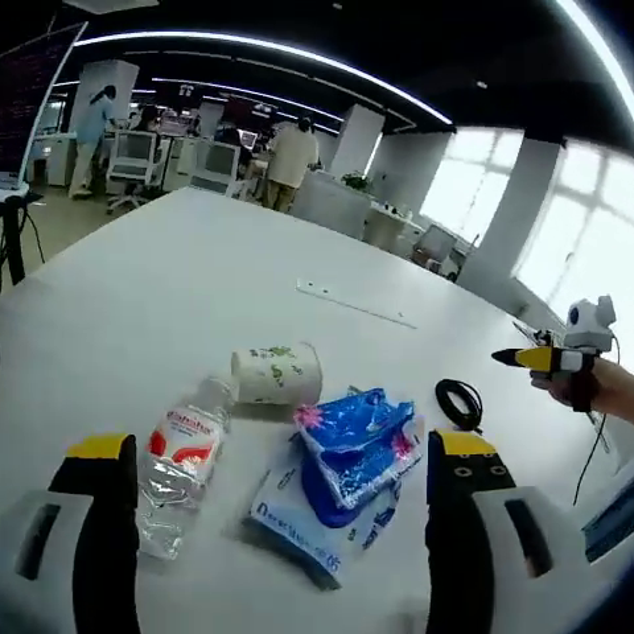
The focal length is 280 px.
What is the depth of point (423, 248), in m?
2.863
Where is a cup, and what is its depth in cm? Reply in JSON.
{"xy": [276, 373], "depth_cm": 26.1}
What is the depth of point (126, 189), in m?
2.619
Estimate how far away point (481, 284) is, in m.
1.483
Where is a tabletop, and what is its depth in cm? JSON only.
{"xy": [181, 264], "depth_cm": 47.5}
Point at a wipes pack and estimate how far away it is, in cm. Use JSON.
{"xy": [342, 468], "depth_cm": 21.7}
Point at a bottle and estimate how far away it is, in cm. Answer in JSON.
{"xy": [175, 464], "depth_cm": 15.5}
